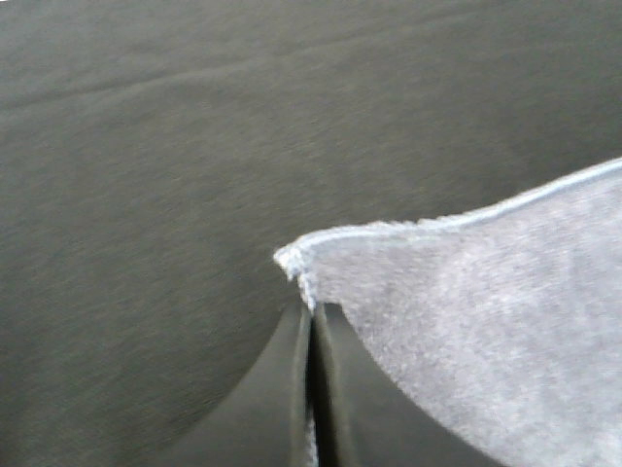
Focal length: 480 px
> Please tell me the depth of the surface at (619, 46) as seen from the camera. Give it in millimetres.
about 412 mm
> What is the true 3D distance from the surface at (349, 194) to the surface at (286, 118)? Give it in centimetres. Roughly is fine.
about 10 cm
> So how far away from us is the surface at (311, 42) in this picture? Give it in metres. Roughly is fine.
about 0.45 m
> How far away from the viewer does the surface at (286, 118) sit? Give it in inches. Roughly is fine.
about 14 in
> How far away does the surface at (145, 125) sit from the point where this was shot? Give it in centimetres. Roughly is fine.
about 37 cm
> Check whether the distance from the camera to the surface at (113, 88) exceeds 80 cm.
no
